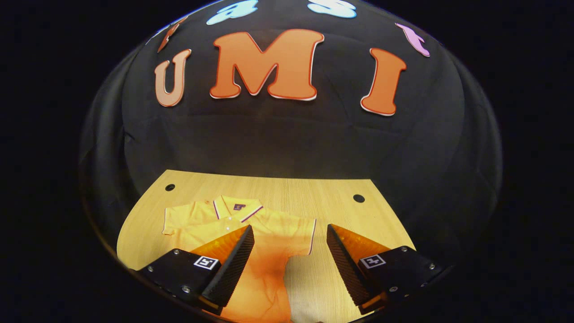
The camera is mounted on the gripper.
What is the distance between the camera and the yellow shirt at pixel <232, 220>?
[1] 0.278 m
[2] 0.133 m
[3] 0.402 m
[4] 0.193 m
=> 3
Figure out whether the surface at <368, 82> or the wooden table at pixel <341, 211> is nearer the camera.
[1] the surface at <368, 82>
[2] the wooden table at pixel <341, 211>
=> 1
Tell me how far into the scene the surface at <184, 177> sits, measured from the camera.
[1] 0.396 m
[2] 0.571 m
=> 2
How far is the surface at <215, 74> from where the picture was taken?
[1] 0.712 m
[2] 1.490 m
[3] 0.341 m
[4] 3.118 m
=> 3
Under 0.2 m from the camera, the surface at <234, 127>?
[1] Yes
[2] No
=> 2
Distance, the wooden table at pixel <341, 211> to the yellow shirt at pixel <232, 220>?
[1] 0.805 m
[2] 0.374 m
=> 2
